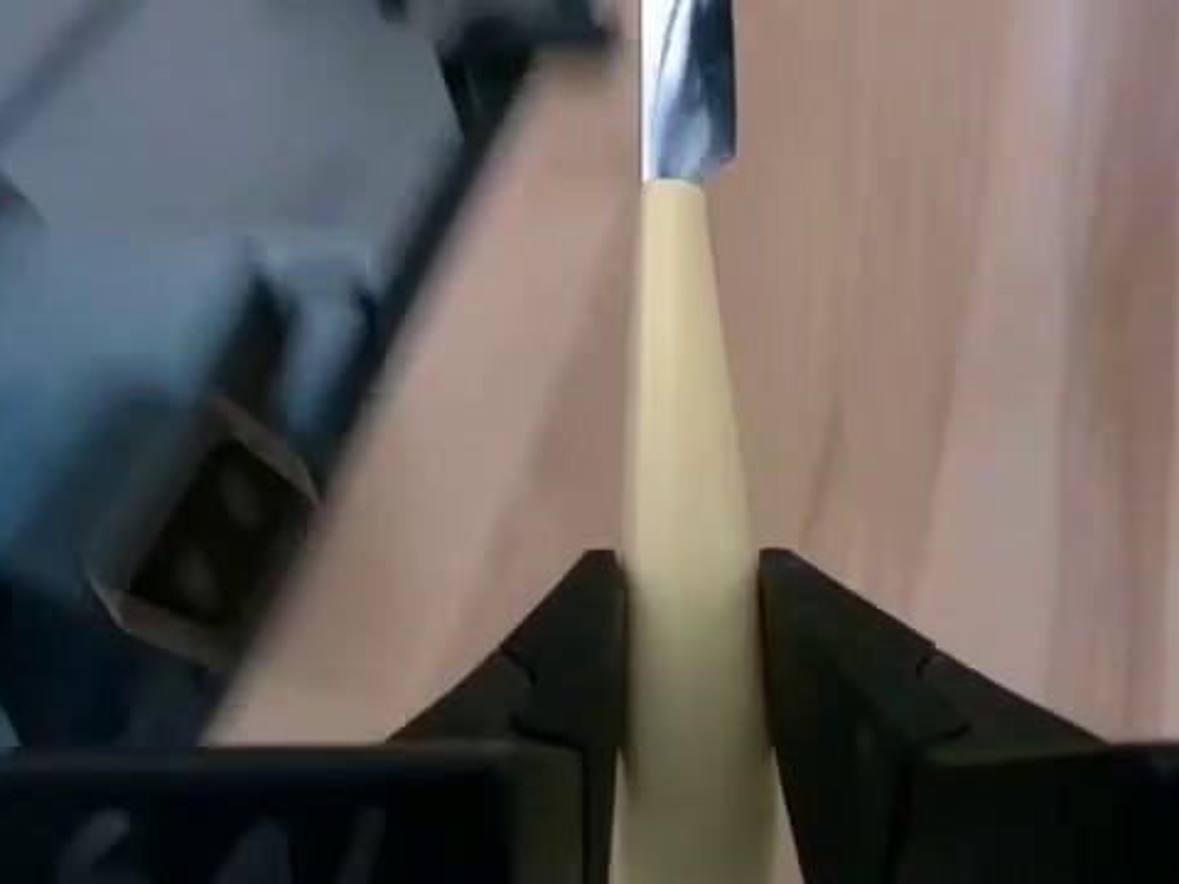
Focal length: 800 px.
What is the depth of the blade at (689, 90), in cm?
13.8
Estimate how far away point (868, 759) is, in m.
0.07
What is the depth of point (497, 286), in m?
0.22
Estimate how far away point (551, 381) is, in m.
0.20
